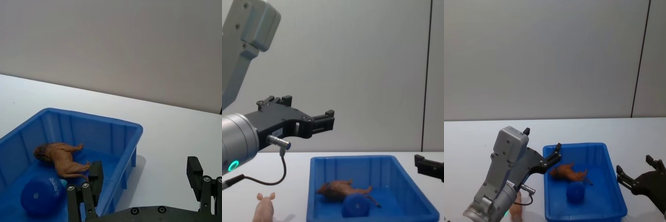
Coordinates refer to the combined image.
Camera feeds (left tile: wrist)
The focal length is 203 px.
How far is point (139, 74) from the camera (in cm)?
52.7
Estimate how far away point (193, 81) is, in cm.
49.4
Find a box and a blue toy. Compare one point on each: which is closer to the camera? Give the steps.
Box: pixel (127, 128), depth ≈ 31.4 cm
Blue toy: pixel (39, 194), depth ≈ 24.2 cm
Depths: 24.2 < 31.4
Closer: blue toy
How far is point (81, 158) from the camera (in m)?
0.342
